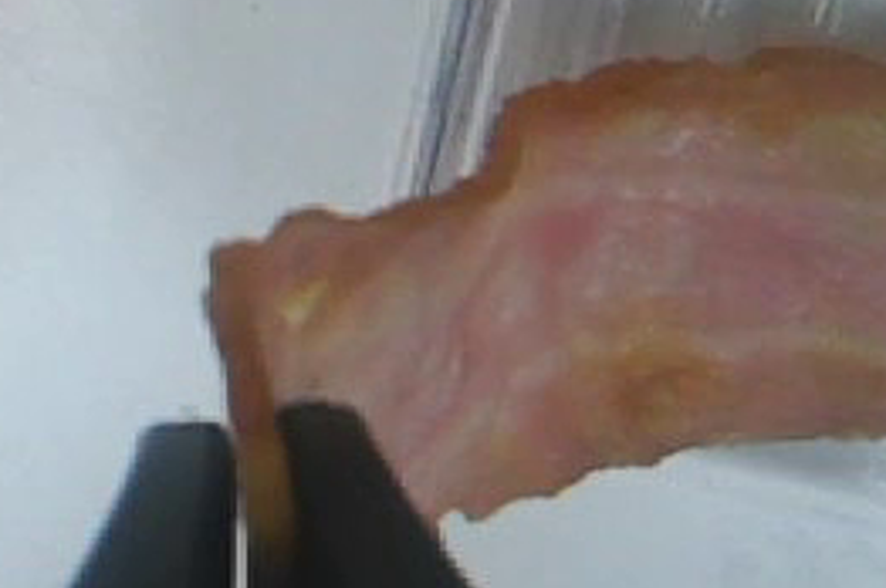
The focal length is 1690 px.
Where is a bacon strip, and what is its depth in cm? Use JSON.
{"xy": [688, 255], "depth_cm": 15.8}
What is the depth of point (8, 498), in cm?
20.9
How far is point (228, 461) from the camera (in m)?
0.108
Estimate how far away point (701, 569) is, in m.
0.194
